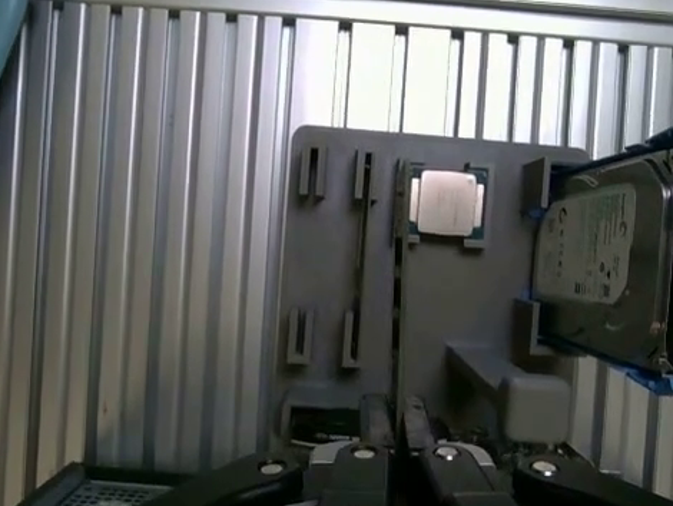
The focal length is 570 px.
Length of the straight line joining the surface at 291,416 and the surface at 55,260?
0.197 meters

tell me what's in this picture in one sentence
a black gripper reaches over a grey fixture holding computer parts, including a processor and a hard drive, on a ridged metal surface.

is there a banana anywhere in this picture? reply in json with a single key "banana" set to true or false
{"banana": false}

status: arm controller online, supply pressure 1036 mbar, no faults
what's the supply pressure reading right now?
1036 mbar

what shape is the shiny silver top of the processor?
roughly square with rounded corners

